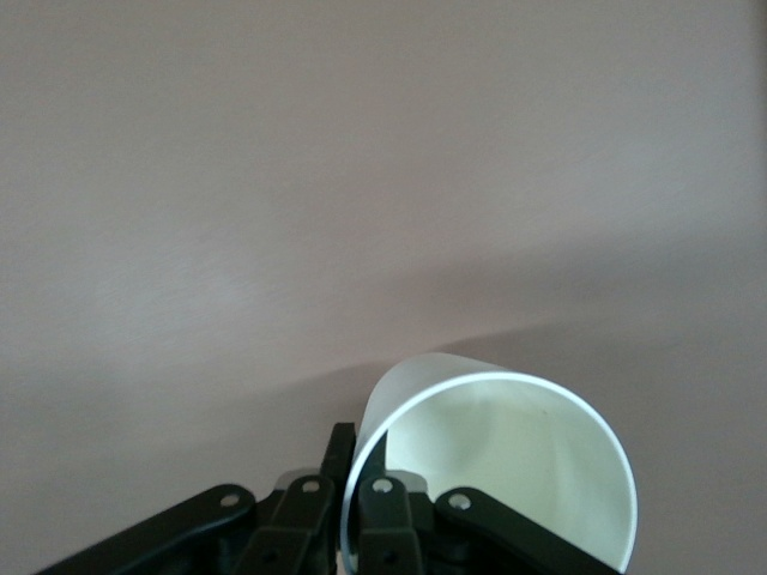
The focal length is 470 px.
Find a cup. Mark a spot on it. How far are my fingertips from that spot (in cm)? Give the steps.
Where the fingertips would meet: at (358, 468), depth ≈ 16.4 cm
Cup: at (464, 422), depth ≈ 20.2 cm
Forward = object depth − fingertip depth = 20.2 − 16.4 = 3.8 cm
Right of the fingertips ≈ 4.4 cm
Down from the fingertips ≈ -0.6 cm
Distance = √(forward² + right² + down²) = √(3.8² + 4.4² + (-0.6)²) = 5.8 cm
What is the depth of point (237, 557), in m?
0.108
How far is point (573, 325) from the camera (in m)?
0.236
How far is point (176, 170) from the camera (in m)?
0.231
